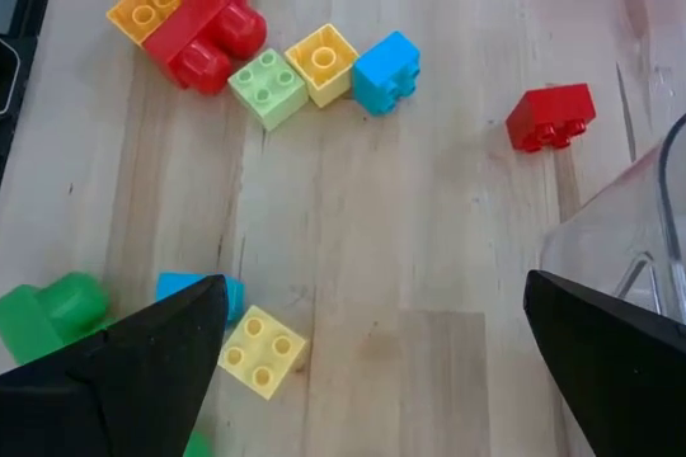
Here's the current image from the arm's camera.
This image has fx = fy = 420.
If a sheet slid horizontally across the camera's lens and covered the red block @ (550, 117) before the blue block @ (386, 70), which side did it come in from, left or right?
right
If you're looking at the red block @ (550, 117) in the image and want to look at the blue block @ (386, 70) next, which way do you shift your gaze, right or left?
left
